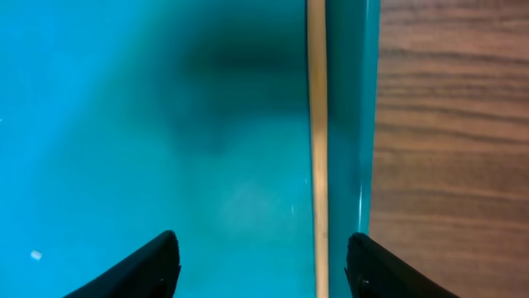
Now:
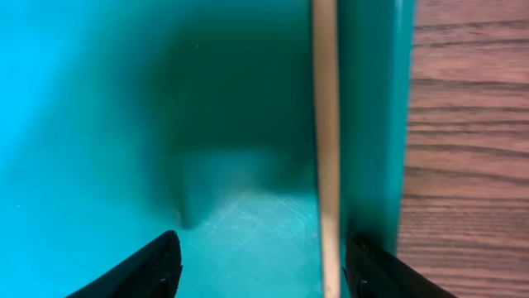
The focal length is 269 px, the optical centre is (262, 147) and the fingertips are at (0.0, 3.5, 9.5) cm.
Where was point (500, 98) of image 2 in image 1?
[459, 67]
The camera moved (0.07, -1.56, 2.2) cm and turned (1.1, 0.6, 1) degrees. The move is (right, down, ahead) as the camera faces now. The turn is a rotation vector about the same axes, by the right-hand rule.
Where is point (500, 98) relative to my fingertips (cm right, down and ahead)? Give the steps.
In image 1: (459, 67)
Lens distortion: small
Corrected for the turn = (459, 67) rotated by (-1.1, -0.6, -1) degrees = (452, 70)
Parallax in x = 452 - 500 = -48 px
Pixels from centre = 452 - 262 = 190 px
Depth = (focal length × move right - pixels from centre × move ahead) / parallax = (269 × 0.07 - 190 × 2.2) / (-48) = (18.83 - 418) / (-48) = -399.17 / (-48) = 8.3 cm
Right of the camera = (x - centre x) × depth / focal length = (500 - 262) × 8.3 / 269 = 7.3 cm
Down from the camera = (y - centre y) × depth / focal length = (98 - 147) × 8.3 / 269 = -1.5 cm
Offset = (right, down, depth) - fingertips = (7.3, -1.5, 8.3) - (0.0, 3.5, 9.5) = (7.3, -5.0, -1.2) cm
If I closed now, would that point be between the fingertips? no
